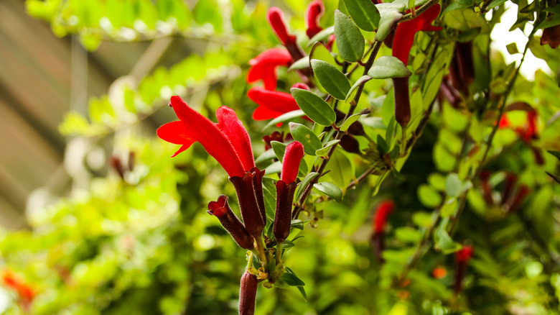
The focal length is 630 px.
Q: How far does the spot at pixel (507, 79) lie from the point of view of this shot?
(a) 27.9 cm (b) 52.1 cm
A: (a) 27.9 cm
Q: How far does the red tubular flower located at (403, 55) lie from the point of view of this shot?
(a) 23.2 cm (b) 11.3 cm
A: (a) 23.2 cm
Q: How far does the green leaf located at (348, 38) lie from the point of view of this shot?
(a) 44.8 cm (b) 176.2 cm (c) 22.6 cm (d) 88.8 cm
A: (c) 22.6 cm
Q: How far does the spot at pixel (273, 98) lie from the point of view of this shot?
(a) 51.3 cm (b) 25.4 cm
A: (b) 25.4 cm
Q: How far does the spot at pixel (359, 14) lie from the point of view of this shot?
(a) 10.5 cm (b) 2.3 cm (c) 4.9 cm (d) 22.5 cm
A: (d) 22.5 cm
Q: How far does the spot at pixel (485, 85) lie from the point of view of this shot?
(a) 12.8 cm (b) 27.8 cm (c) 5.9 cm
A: (b) 27.8 cm
